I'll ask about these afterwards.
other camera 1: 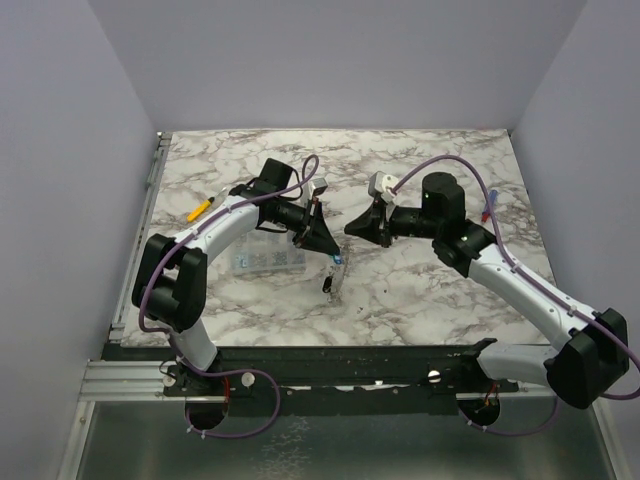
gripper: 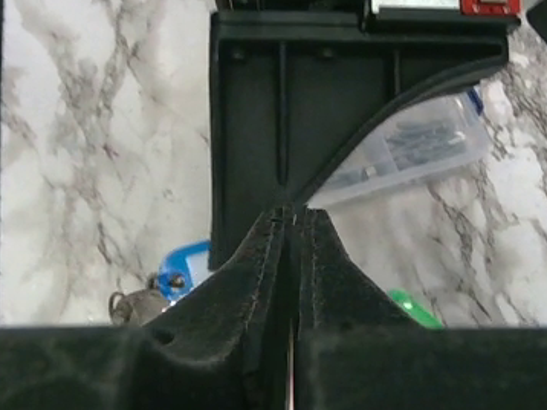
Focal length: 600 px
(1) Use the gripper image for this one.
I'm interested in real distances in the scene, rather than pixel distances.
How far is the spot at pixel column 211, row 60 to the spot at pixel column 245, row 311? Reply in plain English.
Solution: It comes to 12.3cm.
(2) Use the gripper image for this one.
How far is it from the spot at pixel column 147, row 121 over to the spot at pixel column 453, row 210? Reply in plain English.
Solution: The distance is about 23.0cm.
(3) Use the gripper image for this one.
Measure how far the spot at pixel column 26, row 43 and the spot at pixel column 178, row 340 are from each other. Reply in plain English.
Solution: That's roughly 46.5cm.
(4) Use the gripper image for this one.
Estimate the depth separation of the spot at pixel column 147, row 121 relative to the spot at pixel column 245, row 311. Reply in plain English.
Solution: 36.0cm behind.
